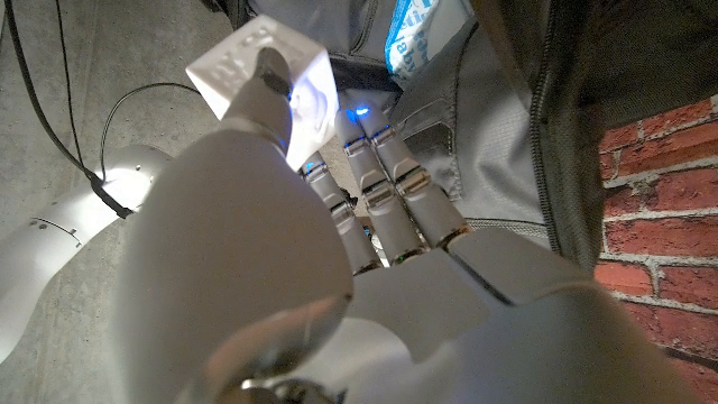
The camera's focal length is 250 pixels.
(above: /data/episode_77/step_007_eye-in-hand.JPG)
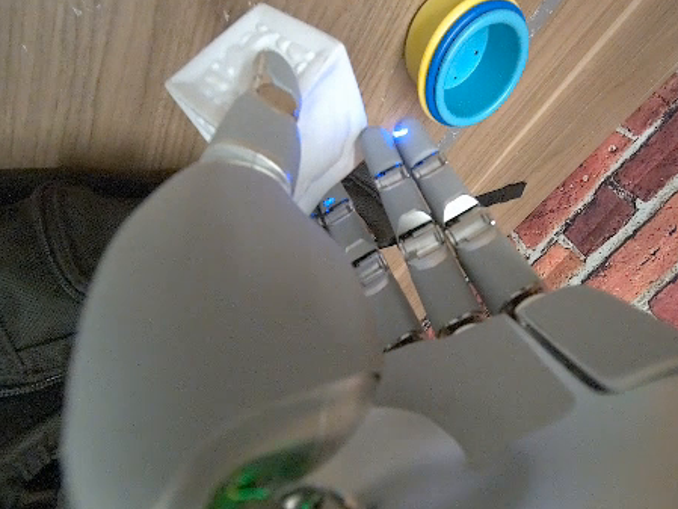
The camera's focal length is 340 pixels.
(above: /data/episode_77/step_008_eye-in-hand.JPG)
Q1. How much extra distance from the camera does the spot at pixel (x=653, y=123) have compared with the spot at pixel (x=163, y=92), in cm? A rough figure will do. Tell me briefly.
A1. 18 cm behind.

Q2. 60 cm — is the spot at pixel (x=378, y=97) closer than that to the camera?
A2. Yes

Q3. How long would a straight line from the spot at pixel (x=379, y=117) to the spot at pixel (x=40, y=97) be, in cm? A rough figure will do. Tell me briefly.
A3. Approximately 23 cm.

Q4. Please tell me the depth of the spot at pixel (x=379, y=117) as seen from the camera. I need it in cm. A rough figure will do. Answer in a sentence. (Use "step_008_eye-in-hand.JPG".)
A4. I'd estimate 30 cm.

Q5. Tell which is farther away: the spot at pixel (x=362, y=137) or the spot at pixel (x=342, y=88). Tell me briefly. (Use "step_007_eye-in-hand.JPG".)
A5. Probably the spot at pixel (x=342, y=88).

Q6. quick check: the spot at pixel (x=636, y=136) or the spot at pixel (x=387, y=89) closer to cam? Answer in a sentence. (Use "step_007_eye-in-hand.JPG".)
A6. The spot at pixel (x=387, y=89) is nearer.

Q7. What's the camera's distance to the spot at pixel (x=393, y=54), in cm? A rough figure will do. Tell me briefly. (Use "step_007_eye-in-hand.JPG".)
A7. About 33 cm.

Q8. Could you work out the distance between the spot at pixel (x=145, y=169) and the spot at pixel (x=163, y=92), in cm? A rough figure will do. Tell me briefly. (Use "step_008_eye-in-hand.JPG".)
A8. 6 cm or so.

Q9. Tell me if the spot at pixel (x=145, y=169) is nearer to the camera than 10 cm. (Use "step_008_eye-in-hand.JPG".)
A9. No

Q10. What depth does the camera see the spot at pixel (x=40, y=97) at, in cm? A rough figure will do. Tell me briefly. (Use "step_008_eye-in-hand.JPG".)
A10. 22 cm from the camera.

